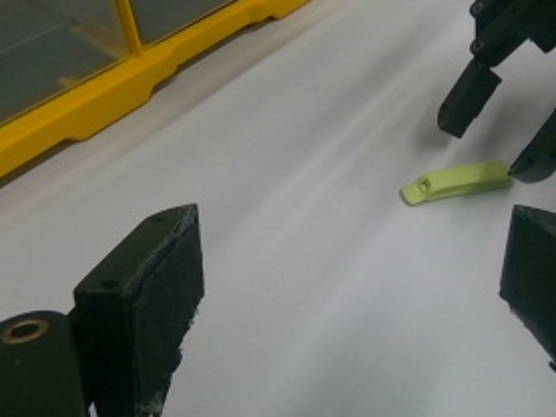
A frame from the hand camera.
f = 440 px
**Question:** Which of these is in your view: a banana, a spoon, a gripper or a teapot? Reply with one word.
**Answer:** Gripper

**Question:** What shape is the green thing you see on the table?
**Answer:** It is long and narrow.

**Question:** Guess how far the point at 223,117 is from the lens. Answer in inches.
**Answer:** 11.3 inches

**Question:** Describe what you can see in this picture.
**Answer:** A small lime-green object lies on a white surface near the black fingers of another gripper, with part of a yellow-framed container at the upper left and your own dark jaws at the lower edges.

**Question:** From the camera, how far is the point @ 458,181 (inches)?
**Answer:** 9.3 inches

